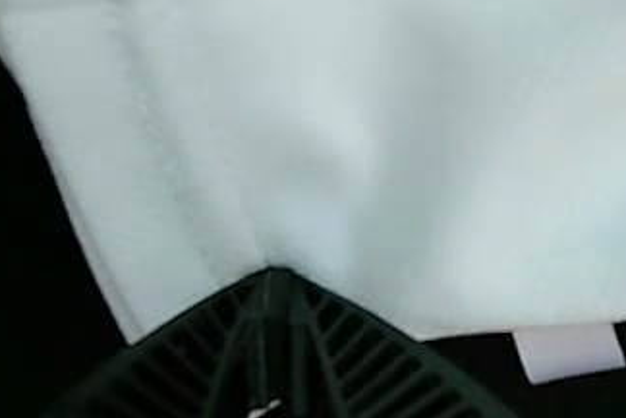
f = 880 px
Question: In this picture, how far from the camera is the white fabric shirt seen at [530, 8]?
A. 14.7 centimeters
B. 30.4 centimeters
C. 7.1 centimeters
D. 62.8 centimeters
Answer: A.

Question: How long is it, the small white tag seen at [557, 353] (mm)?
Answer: 17 millimeters

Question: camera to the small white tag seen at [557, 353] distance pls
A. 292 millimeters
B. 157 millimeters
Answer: B.

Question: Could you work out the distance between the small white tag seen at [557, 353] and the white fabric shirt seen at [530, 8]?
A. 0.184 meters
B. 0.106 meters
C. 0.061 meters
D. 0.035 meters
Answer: C.

